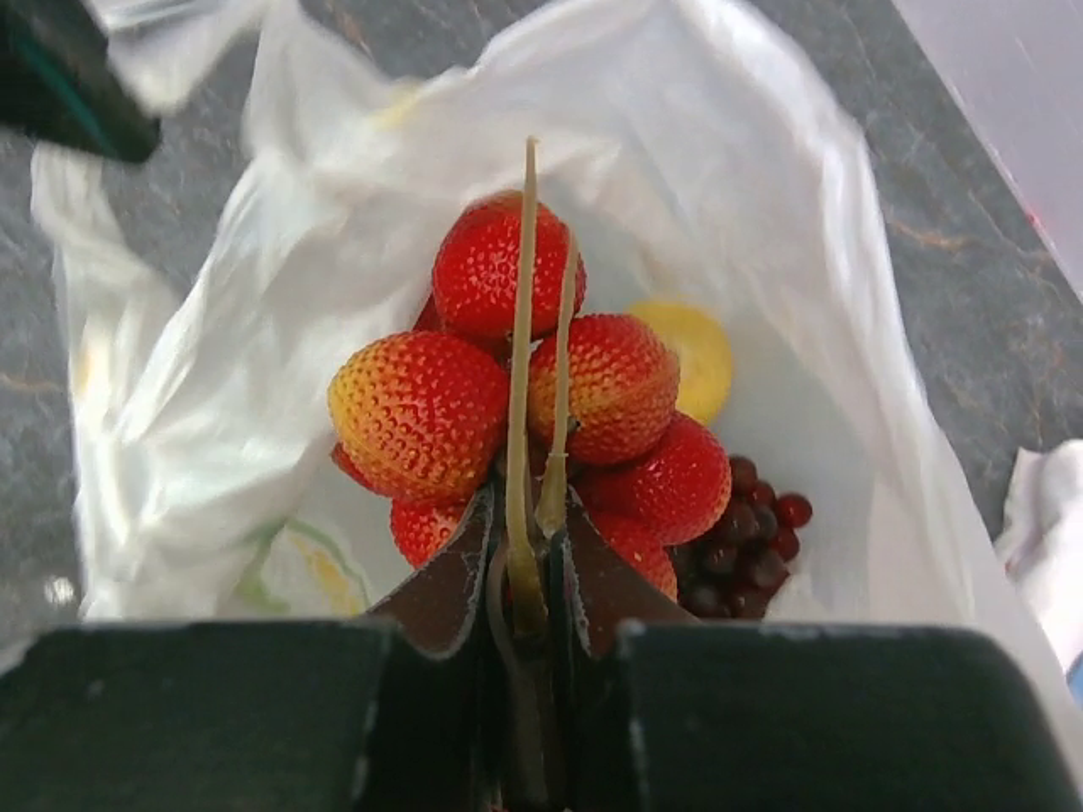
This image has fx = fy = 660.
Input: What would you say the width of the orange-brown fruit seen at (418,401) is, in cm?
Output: 3.5 centimetres
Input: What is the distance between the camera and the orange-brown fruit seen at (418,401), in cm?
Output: 13.0 centimetres
